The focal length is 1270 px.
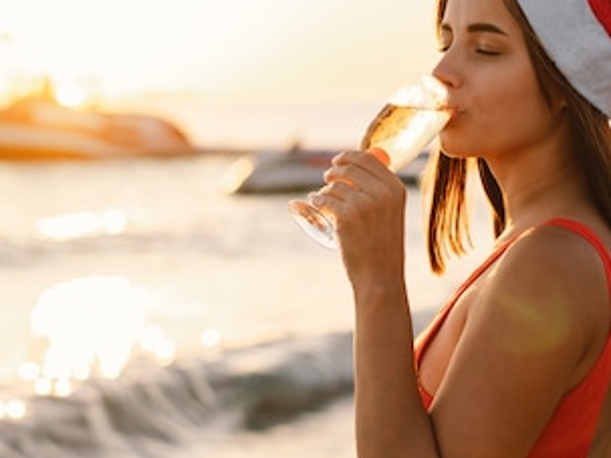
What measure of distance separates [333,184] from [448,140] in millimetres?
291

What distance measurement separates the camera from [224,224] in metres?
34.8

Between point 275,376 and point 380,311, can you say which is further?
point 275,376

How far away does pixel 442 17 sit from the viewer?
222 cm

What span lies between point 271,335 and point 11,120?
55.8m

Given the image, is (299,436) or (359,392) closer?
(359,392)

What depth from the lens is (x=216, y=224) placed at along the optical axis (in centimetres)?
3500

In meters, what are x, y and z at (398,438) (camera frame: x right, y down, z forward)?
(0.14, 0.31, 1.89)

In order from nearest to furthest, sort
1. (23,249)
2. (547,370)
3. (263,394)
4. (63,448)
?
(547,370) < (63,448) < (263,394) < (23,249)

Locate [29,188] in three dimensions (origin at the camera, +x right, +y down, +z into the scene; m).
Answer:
(-11.47, -1.67, 52.27)

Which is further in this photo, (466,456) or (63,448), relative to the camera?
(63,448)

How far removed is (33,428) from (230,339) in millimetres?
4700

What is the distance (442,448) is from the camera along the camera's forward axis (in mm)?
1900

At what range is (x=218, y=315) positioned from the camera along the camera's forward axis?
16.9 metres

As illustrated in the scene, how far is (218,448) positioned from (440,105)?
317 inches

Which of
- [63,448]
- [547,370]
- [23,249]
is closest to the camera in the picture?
[547,370]

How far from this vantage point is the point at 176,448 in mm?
9993

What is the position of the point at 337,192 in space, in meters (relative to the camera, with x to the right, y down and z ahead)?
(0.05, -0.06, 1.94)

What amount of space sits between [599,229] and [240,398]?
963cm

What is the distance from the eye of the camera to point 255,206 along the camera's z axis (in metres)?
40.6

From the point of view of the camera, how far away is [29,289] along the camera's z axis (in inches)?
870

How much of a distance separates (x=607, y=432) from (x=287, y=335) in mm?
12383

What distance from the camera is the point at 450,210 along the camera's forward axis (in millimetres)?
2657
